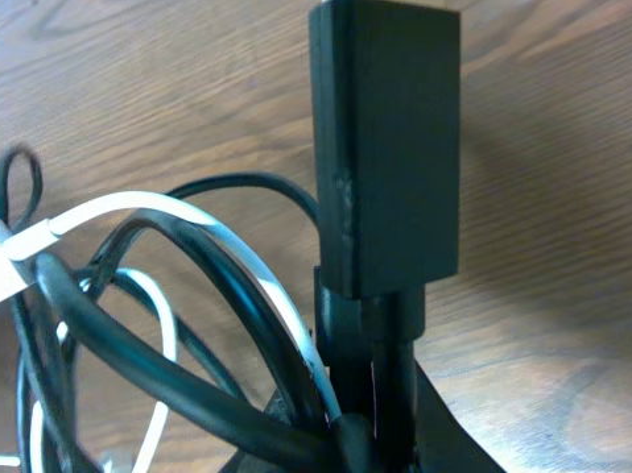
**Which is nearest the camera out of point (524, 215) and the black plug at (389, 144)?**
the black plug at (389, 144)

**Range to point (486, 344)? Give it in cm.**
23.0cm

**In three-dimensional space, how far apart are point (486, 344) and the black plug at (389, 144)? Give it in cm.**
20.1cm

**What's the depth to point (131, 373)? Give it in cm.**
6.9cm

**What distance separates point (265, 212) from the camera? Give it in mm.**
298mm

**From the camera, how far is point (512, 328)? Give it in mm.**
227mm

